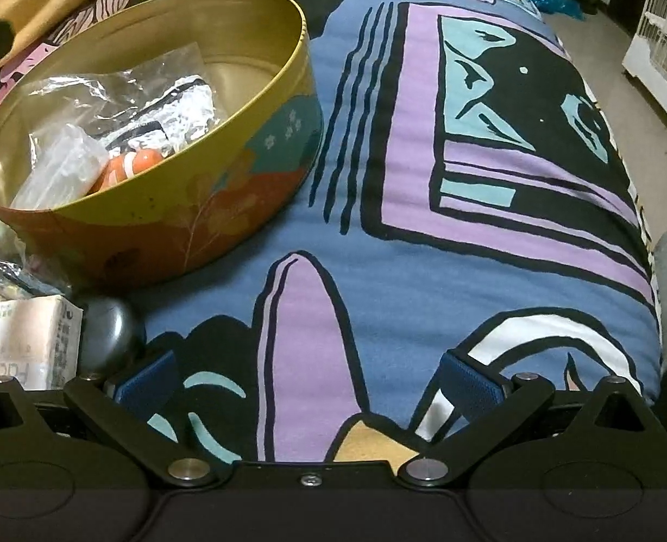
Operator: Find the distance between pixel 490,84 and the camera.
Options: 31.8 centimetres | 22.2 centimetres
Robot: 31.8 centimetres
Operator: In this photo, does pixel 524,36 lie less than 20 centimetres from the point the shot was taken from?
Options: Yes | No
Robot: No
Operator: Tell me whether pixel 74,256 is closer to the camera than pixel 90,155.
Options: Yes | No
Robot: Yes
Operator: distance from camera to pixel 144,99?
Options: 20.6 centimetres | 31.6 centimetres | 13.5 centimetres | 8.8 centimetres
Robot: 31.6 centimetres
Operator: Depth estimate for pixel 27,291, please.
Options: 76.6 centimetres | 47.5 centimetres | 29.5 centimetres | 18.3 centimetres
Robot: 18.3 centimetres
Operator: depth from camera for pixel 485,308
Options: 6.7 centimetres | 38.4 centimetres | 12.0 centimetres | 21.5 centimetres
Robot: 21.5 centimetres
